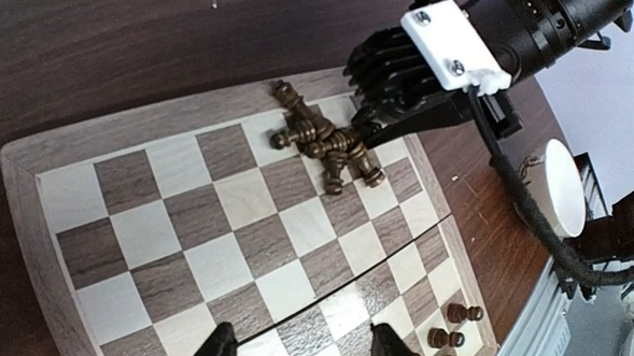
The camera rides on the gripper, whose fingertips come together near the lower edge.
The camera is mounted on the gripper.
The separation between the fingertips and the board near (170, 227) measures 11.3 centimeters.
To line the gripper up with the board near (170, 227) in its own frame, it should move 7.1 centimeters to the left and 2.4 centimeters down.
